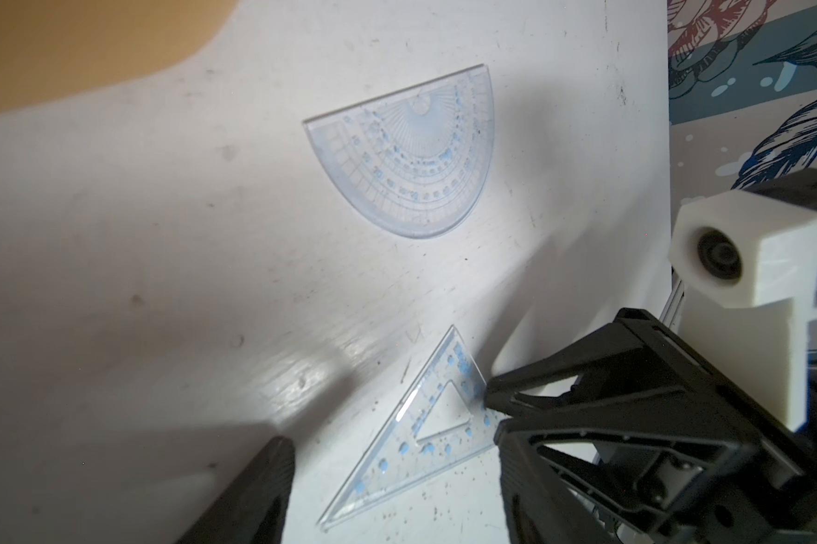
### With a tolerance of 5 cm, is the gripper pointed at the half-round protractor?
nope

### What's the remaining forward stroke to the half-round protractor? Report lengths in cm. Round it.
7 cm

